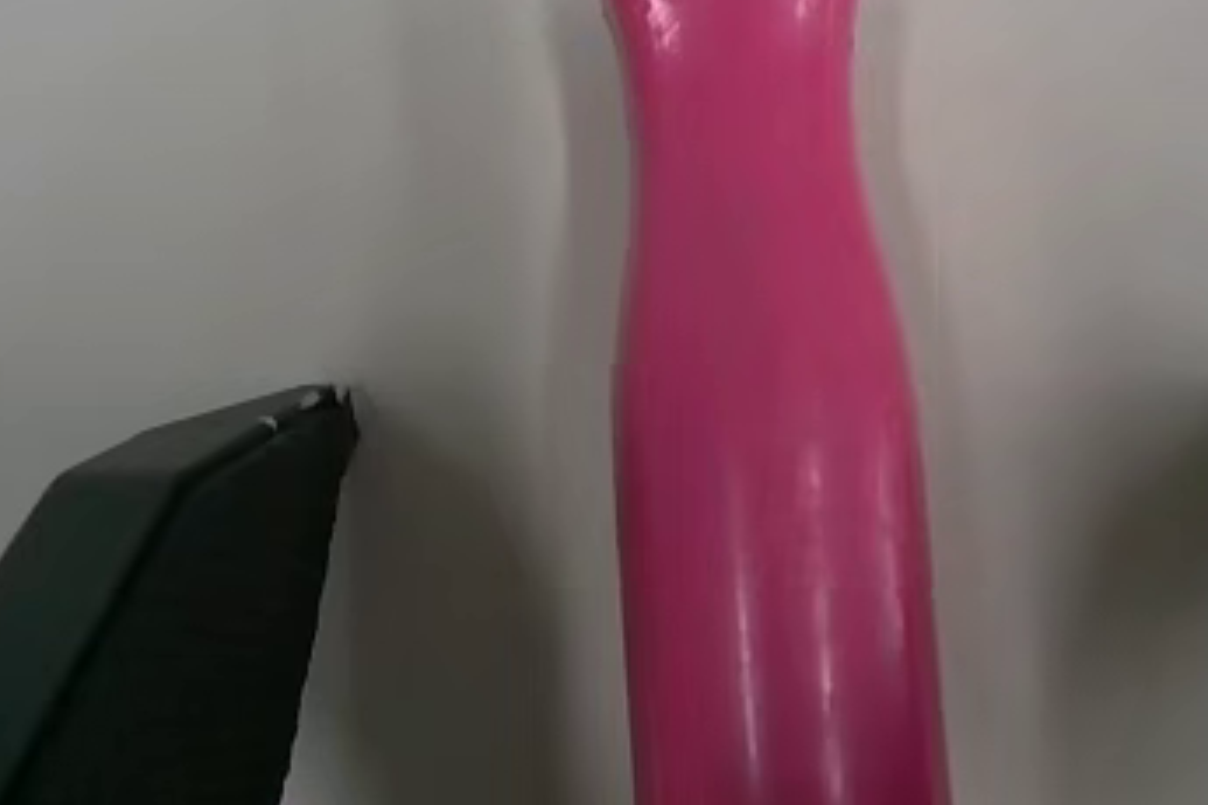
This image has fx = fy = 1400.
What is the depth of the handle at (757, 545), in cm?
8.4
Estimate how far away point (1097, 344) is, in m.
0.10
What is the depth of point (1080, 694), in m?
0.10
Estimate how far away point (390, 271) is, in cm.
10.2
